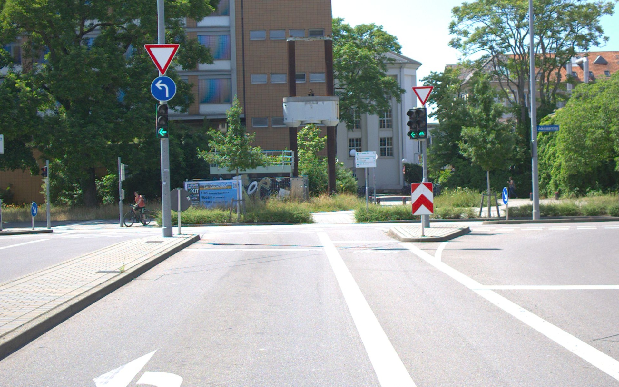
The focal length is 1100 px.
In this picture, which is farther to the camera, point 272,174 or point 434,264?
point 272,174

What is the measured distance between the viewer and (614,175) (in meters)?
66.7

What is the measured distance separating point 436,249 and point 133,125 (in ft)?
143

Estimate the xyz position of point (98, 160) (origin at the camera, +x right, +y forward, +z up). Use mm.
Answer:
(-12048, 63643, 1664)

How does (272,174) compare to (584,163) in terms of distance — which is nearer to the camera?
(584,163)

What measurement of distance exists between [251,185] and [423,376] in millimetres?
55001

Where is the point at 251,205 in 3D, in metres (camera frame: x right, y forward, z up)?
(-3.10, 61.63, -0.91)

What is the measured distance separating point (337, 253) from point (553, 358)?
13.0 m

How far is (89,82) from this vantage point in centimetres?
6326

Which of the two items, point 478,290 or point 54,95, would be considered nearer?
point 478,290

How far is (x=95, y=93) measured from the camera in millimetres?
63530

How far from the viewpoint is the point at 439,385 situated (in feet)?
26.9

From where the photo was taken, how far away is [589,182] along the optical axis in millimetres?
67417

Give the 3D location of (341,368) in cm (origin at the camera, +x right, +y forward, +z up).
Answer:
(28, 901, -145)

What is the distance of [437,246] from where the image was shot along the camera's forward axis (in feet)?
80.5

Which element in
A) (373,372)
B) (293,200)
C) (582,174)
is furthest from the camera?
(582,174)

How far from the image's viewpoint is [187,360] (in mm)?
9110

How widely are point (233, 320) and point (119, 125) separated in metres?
53.3

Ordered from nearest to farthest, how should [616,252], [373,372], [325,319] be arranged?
[373,372] → [325,319] → [616,252]

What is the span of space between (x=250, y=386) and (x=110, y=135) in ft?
186

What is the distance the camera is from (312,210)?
53574mm

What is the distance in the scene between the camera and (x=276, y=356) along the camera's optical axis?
375 inches

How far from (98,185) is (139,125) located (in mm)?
6310
